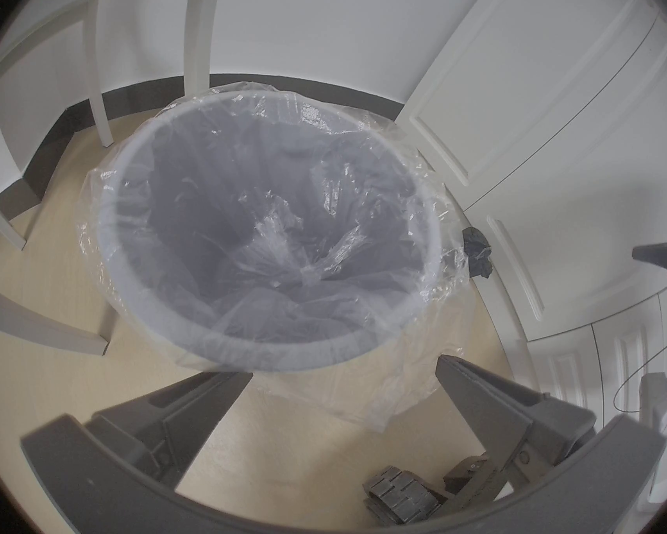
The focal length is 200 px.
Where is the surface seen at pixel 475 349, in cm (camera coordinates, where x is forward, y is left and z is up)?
(42.2, -35.7, -21.3)

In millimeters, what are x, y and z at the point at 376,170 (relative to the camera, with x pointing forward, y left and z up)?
(178, -40, 93)

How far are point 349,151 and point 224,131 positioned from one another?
11.9 centimetres

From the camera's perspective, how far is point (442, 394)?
34.4 centimetres

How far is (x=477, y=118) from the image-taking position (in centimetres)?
35.7

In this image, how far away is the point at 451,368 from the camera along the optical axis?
7.4cm

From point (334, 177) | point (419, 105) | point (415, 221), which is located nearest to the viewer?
point (415, 221)

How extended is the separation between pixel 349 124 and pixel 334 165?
44 mm

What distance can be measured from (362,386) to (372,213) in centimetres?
27.5

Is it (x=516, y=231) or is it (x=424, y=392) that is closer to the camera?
(x=424, y=392)

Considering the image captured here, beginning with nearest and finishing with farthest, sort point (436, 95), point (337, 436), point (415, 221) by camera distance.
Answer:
point (415, 221) < point (337, 436) < point (436, 95)

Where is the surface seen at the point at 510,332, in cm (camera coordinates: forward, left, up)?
(43.4, -49.8, -19.1)

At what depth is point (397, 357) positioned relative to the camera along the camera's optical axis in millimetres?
340

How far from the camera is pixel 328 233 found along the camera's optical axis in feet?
0.792

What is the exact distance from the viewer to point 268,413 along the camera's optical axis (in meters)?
0.245

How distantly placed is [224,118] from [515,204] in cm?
56.6

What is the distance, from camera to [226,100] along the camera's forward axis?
127 millimetres

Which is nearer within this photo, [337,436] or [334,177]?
[334,177]

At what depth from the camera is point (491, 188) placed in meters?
0.394

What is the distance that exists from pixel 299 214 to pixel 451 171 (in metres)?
0.483

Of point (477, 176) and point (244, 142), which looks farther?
point (477, 176)

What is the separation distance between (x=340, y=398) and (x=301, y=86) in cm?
86.3

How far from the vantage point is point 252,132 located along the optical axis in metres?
0.159
